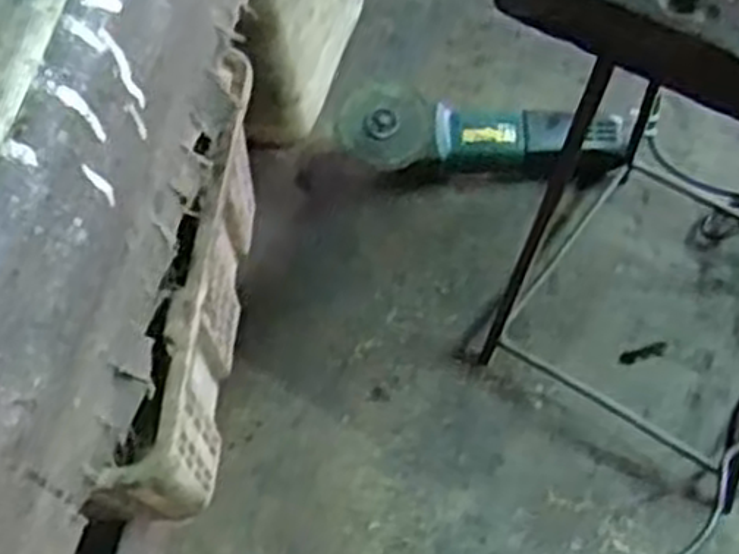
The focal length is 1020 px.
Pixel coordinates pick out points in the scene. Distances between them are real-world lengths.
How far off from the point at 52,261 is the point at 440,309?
0.617m

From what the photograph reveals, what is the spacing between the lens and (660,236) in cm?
101.8

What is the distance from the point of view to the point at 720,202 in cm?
101.7

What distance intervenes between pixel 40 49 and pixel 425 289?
0.626m

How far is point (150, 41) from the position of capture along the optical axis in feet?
1.588

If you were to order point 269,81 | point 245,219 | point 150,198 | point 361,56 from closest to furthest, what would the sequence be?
point 150,198, point 245,219, point 269,81, point 361,56

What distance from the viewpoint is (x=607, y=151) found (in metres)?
1.004

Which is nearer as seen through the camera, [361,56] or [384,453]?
[384,453]

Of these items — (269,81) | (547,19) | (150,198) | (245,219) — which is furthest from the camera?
(269,81)

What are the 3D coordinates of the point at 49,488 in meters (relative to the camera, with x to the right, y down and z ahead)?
(-0.133, 0.088, 0.432)

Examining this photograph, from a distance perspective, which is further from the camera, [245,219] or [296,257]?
[296,257]

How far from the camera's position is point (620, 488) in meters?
0.891

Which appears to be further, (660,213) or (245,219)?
(660,213)

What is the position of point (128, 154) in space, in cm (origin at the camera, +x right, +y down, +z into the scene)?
(-10.9, -5.5, 47.1)

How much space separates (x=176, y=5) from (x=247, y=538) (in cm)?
54.1

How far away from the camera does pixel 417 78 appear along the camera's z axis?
1.147m

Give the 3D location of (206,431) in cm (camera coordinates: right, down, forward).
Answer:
(-12.1, 11.5, 76.5)

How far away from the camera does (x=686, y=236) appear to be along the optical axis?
3.324 feet

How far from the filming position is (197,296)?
69.8cm

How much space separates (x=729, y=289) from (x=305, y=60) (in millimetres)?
475

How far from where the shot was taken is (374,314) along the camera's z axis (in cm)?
100.9

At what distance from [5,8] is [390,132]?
1.882 ft

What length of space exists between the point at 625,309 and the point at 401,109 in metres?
0.294
